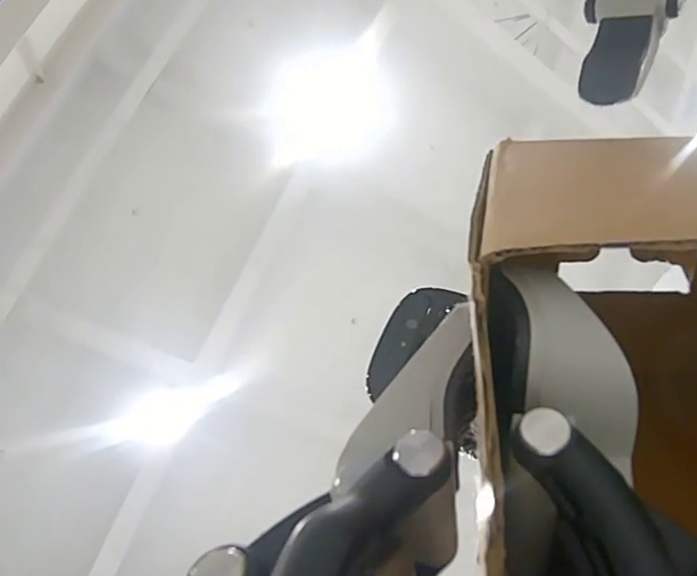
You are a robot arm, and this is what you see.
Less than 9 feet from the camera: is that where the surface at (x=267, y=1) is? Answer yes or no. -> no
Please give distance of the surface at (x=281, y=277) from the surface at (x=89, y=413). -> 5.5 feet
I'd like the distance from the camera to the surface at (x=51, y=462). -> 13.7 feet
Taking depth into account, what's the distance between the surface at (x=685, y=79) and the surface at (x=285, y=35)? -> 11.3 feet
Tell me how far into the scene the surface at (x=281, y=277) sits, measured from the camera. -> 13.8 feet
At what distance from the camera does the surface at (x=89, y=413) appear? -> 13.7 feet
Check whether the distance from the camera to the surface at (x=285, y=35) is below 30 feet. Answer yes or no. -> yes
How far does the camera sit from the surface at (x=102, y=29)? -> 13.9 feet
